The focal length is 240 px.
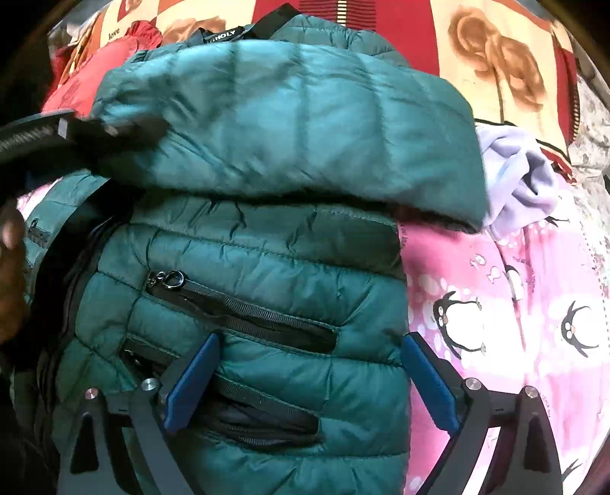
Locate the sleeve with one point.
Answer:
(290, 126)

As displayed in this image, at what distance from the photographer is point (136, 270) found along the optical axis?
0.362ft

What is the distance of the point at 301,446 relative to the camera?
82 millimetres

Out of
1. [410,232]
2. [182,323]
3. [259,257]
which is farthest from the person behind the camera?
[410,232]

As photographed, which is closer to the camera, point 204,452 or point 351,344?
point 204,452

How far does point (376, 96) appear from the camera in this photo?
0.095m

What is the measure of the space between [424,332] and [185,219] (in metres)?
0.171

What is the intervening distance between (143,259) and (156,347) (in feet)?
0.175

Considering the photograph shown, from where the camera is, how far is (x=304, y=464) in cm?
7.7

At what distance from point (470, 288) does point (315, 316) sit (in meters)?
0.139

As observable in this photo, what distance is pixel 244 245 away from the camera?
126 millimetres

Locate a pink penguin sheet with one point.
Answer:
[515,305]

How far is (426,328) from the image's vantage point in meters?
0.140

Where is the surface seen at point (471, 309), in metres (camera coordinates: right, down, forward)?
(0.127, 0.031, 0.149)

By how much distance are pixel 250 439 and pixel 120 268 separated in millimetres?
118

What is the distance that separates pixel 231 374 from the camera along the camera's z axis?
94mm

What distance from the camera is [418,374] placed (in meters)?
0.089

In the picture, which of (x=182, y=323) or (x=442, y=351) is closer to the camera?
(x=182, y=323)

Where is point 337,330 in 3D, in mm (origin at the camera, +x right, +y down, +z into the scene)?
(15, 30, 112)
